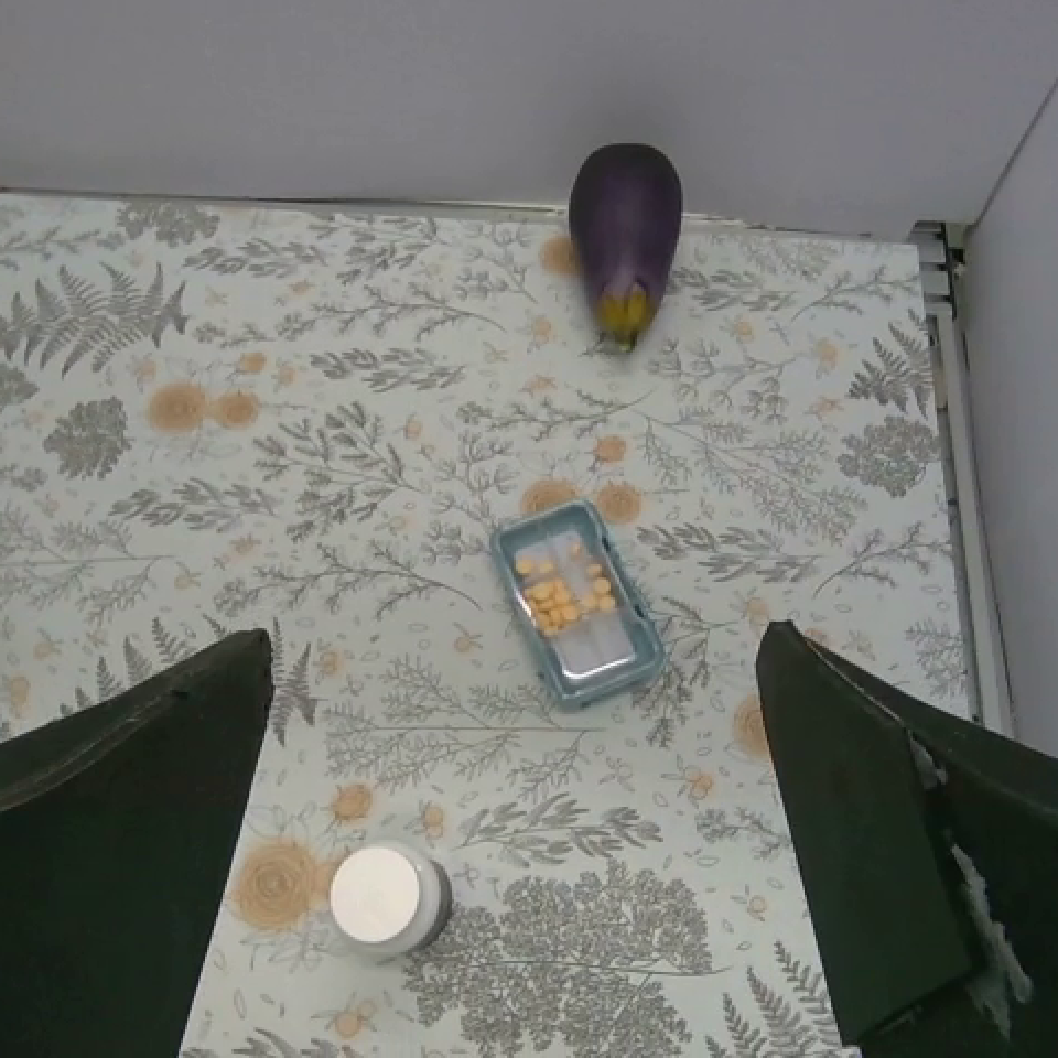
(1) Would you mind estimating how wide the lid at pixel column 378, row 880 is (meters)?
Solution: 0.039
